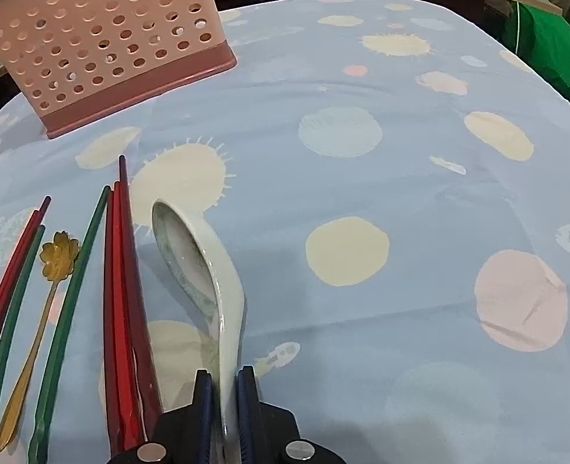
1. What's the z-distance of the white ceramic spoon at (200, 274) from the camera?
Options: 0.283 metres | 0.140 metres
0.140 metres
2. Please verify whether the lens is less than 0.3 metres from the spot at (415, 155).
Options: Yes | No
Yes
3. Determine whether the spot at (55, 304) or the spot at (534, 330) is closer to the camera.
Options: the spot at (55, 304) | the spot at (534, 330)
the spot at (534, 330)
